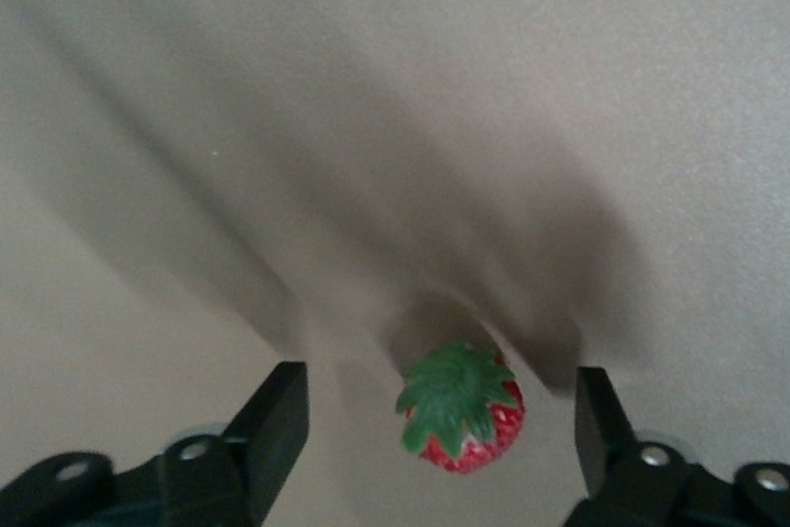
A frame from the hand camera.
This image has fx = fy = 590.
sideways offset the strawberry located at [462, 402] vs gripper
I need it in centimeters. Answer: Just about 0.7 cm to the right.
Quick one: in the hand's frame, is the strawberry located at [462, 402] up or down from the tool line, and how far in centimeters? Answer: 1.5 cm up relative to the gripper axis.
